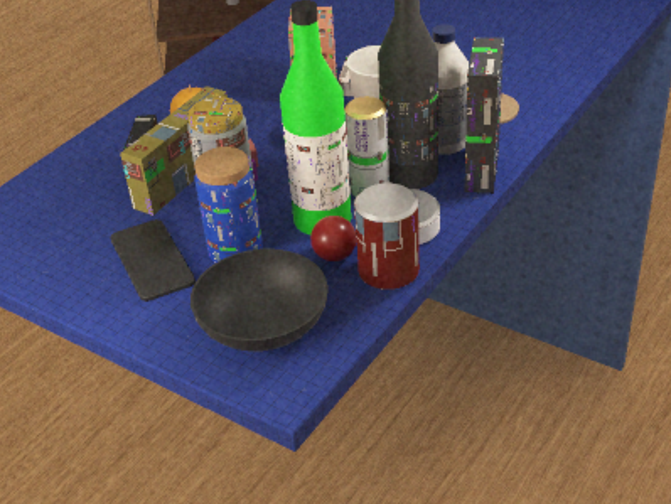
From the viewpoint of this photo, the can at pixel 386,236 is 116 centimeters away.
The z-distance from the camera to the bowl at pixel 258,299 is 121 centimeters.
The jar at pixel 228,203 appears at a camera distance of 120 centimeters.
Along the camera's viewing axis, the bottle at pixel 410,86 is 127 centimeters out.
